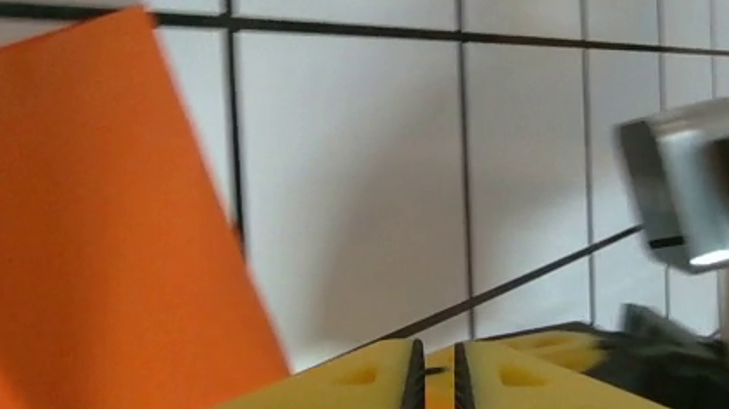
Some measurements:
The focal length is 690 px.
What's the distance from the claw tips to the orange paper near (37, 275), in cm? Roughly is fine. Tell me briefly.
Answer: From the fingertips, the distance to the orange paper near (37, 275) comes to 10 centimeters.
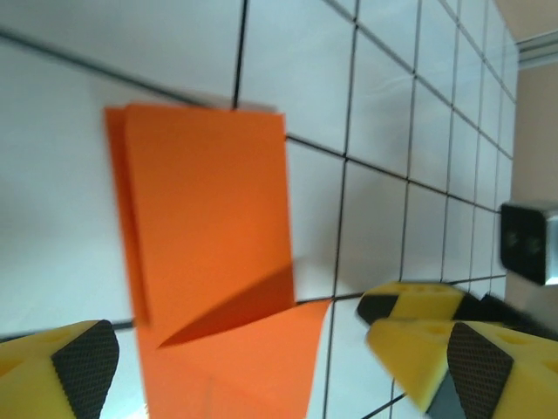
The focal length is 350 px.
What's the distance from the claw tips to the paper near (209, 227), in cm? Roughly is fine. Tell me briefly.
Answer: From the fingertips, the distance to the paper near (209, 227) comes to 9 centimeters.
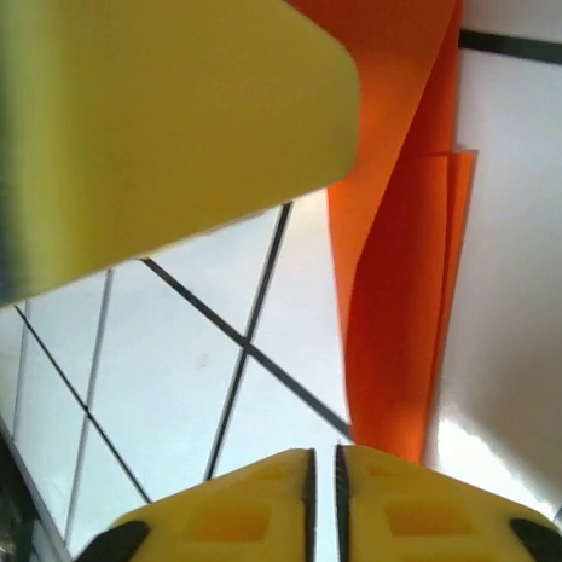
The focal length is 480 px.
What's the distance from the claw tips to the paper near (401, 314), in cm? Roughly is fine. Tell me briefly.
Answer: From the fingertips, the distance to the paper near (401, 314) comes to 4 centimeters.
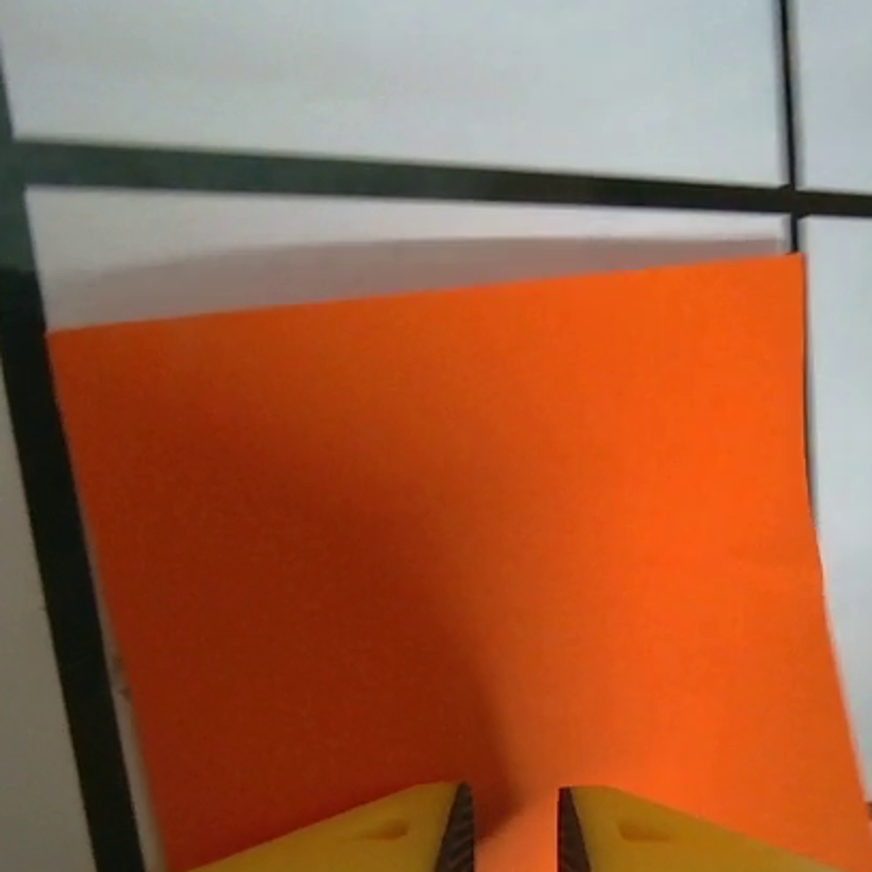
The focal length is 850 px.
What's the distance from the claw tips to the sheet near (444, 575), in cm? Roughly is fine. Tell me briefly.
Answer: From the fingertips, the distance to the sheet near (444, 575) comes to 3 centimeters.
